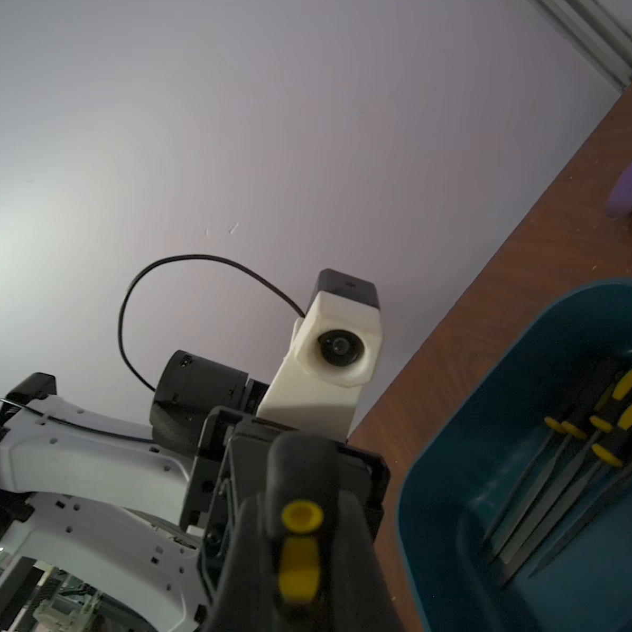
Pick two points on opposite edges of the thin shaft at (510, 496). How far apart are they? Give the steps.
Physical span ~ 10.3 cm
Opposite edges: (482, 542), (552, 430)
Apparent span = sqrt((552 - 482)**2 + (542 - 430)**2) = 132 px
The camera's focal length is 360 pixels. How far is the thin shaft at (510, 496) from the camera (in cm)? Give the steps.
Depth = focal length * physical span / apparent span = 360 * 10.3 / 132 = 28.1 cm
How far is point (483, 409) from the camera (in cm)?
29.2
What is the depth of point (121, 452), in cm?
27.6
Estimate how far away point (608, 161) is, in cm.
40.4
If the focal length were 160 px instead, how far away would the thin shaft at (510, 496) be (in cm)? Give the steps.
Depth = focal length * physical span / apparent span = 160 * 10.3 / 132 = 12.5 cm
